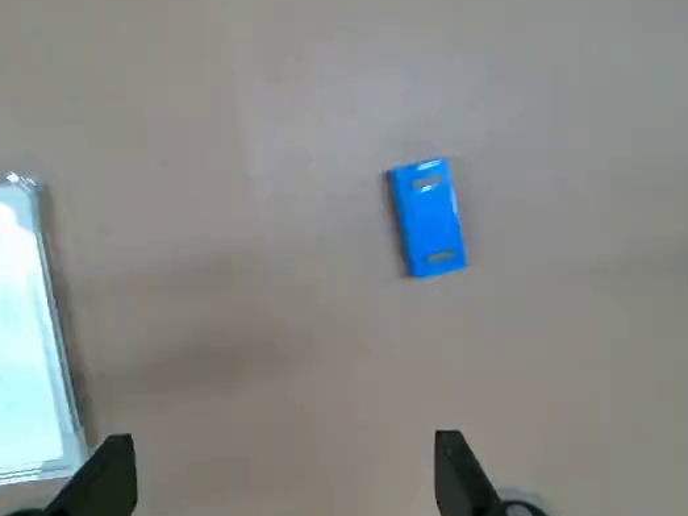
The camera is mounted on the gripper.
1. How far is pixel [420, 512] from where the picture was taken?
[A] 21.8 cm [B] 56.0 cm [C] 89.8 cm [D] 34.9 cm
B
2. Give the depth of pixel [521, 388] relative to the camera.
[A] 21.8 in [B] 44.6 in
A
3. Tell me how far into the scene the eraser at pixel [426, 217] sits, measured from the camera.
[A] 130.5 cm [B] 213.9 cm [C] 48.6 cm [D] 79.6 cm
C
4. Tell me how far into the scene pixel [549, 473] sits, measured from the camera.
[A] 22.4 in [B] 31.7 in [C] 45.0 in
A
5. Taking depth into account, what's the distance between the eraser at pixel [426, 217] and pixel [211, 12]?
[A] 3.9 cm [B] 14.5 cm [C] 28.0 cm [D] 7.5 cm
C
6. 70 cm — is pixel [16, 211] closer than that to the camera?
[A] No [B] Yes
B
